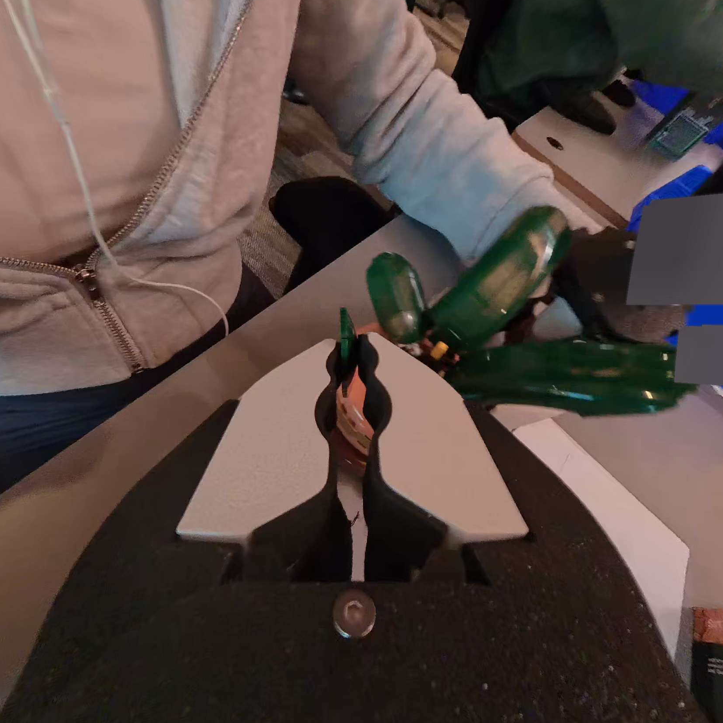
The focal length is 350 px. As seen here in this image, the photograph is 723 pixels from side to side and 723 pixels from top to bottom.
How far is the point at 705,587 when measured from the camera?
275 mm

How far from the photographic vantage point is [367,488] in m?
0.080

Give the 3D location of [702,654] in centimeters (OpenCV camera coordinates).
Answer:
(22.9, 19.8, 23.8)

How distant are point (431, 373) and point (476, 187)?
0.267 meters

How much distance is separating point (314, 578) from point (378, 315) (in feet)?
0.470

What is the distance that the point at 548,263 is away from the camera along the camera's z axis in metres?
0.153

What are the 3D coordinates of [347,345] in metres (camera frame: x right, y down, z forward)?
(-0.005, -0.006, 0.124)

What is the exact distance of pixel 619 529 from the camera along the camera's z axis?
10.77 inches

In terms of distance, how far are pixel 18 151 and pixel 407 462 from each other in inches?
8.86

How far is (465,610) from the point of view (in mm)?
49

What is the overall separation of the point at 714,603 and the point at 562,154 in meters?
0.622

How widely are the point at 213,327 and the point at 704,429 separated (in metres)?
0.511

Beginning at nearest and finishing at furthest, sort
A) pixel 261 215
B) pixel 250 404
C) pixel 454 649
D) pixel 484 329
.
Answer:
pixel 454 649 < pixel 250 404 < pixel 484 329 < pixel 261 215

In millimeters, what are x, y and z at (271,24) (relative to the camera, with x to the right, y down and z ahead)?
(-54, -198, 211)

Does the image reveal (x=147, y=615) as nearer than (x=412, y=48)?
Yes

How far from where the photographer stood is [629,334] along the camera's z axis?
0.197 meters

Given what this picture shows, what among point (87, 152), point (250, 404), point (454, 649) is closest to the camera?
point (454, 649)

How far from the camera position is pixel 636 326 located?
0.652ft

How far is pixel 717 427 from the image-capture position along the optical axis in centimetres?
38.8

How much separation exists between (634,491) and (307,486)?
0.342 m

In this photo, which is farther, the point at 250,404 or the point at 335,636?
the point at 250,404

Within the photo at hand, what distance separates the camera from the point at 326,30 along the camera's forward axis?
26.5 cm

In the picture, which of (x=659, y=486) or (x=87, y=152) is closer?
(x=87, y=152)
